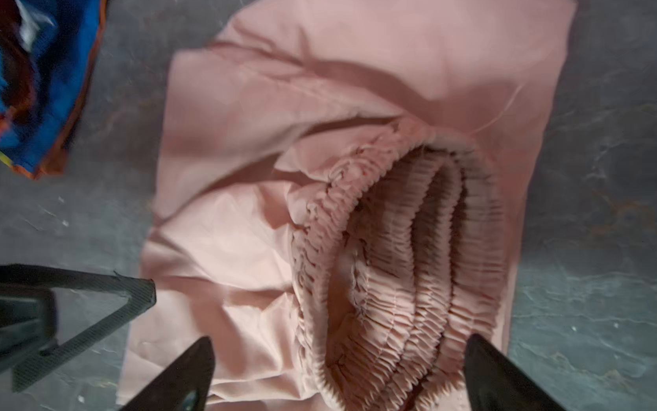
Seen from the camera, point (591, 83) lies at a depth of 14.5cm.
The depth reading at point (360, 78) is 17.4cm.
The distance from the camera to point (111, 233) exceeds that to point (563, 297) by 14.5cm.
